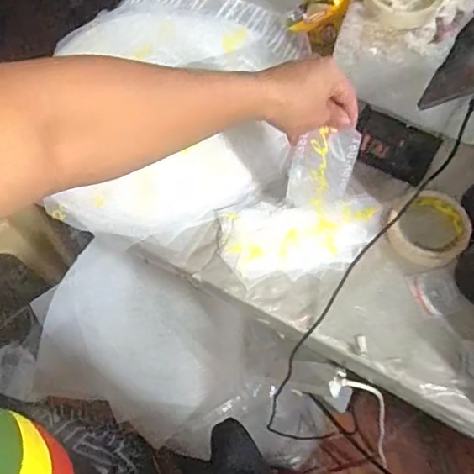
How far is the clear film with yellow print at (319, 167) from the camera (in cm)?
57.5
